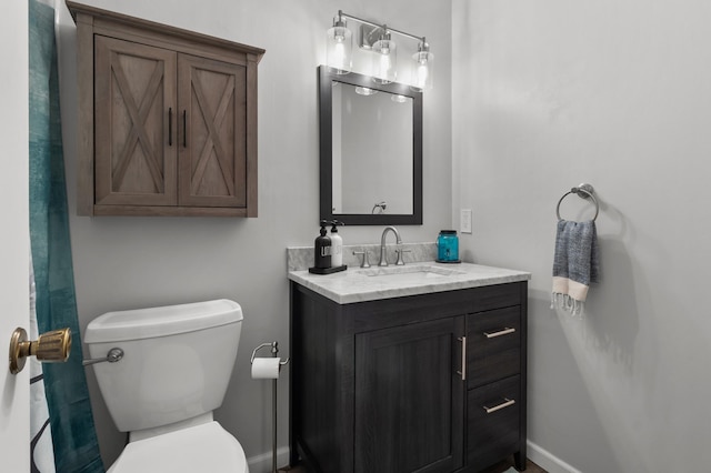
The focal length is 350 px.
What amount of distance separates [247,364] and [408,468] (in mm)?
793

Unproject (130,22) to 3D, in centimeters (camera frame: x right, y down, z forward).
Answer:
(-77, -73, 122)

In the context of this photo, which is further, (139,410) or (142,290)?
(142,290)

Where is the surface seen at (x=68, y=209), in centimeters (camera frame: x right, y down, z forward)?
(-105, -10, 130)

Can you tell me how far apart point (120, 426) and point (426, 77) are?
2098 mm

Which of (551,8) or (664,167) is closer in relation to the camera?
(664,167)

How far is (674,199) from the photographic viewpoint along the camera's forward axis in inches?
48.8

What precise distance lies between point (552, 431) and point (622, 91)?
1497mm

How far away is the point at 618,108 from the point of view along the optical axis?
139 cm

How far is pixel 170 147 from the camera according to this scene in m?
1.31

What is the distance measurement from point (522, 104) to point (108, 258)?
1.97 m

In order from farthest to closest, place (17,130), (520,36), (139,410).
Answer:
(520,36), (139,410), (17,130)

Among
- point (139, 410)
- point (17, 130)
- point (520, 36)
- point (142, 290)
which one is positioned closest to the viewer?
point (17, 130)

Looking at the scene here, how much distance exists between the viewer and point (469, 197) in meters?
2.10

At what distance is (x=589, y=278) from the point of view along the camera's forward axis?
4.60 feet

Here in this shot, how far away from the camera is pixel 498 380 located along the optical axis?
61.8 inches

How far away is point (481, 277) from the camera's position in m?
1.52

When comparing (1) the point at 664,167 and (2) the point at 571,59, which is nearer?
(1) the point at 664,167

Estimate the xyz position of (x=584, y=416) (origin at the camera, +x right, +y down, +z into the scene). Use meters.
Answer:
(0.99, 0.78, 1.53)

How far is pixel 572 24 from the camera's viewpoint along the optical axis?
5.04ft

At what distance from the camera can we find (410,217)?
6.68 feet

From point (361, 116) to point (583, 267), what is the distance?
1.25 meters

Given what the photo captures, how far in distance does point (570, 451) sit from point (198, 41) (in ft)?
7.55
